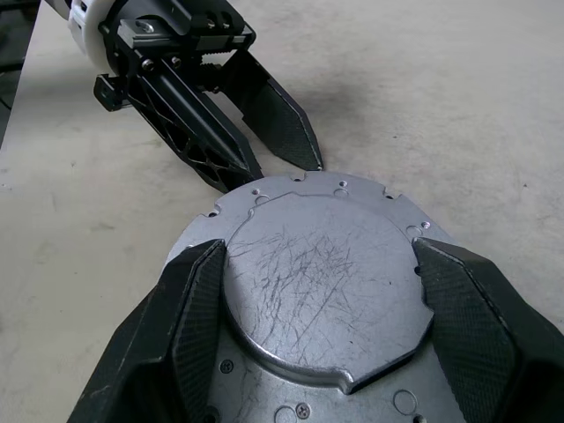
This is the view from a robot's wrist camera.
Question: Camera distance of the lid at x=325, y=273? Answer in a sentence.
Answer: The lid at x=325, y=273 lies at roughly 0.095 m from the camera.

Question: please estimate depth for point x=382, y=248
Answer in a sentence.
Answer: The camera depth at point x=382, y=248 is 0.101 m.

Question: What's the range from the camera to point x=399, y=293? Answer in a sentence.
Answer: Point x=399, y=293 sits 0.091 m from the camera.

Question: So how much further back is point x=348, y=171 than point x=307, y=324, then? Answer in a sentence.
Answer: The additional distance from the camera to point x=348, y=171, beyond point x=307, y=324, is 0.078 m.

